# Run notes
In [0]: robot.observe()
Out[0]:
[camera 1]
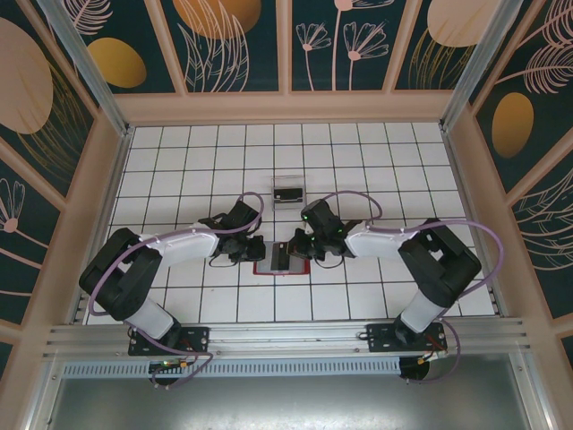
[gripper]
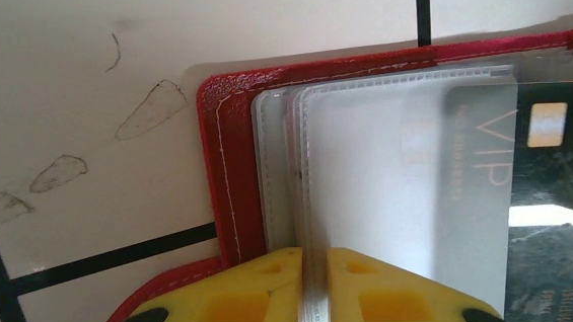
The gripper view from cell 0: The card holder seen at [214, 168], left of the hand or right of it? left
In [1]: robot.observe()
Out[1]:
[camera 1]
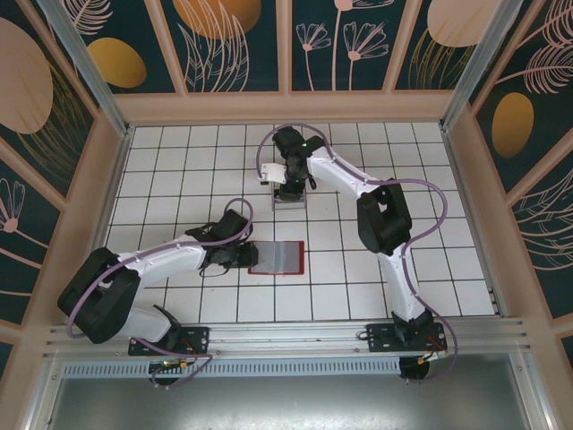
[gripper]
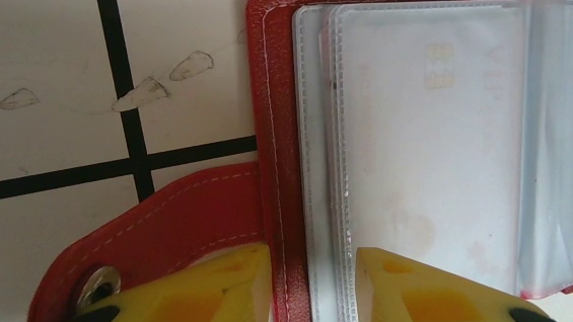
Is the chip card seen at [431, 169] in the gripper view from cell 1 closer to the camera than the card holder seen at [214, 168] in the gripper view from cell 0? no
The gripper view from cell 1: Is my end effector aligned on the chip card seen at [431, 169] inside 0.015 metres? no
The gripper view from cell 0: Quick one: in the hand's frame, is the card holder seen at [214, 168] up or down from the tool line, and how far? 0.025 metres up
